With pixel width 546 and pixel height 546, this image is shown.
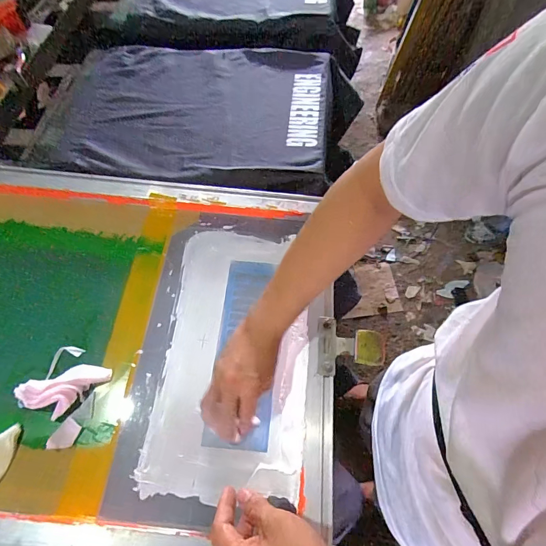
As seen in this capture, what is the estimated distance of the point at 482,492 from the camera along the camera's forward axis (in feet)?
1.02

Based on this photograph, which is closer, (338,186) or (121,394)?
(338,186)

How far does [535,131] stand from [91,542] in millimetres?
545

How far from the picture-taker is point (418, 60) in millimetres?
2130

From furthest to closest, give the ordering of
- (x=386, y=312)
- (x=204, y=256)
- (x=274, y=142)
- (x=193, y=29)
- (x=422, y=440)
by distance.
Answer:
1. (x=386, y=312)
2. (x=193, y=29)
3. (x=274, y=142)
4. (x=204, y=256)
5. (x=422, y=440)

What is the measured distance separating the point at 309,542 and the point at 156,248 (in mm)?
466

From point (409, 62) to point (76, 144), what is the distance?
6.745 feet

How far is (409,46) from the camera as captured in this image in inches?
81.44

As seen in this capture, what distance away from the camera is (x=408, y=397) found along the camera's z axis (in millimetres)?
466

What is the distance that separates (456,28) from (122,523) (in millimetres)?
2656

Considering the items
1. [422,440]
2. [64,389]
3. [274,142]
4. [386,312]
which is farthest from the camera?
[386,312]

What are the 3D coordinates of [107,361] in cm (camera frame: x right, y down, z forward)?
(-23.6, 12.7, 52.0)

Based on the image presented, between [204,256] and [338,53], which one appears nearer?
[204,256]

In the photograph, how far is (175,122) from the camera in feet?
2.57

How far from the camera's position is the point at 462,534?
36.2cm

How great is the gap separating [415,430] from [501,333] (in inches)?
8.61

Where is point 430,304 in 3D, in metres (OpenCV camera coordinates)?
(0.675, 0.136, 1.557)

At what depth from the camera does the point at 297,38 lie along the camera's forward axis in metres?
1.04

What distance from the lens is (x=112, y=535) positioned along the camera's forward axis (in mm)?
404

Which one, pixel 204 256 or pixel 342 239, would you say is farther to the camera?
pixel 204 256

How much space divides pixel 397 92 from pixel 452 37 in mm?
398

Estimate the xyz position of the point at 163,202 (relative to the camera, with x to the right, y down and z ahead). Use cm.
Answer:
(-19.0, -12.2, 63.1)

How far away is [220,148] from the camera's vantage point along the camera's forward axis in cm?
73.7
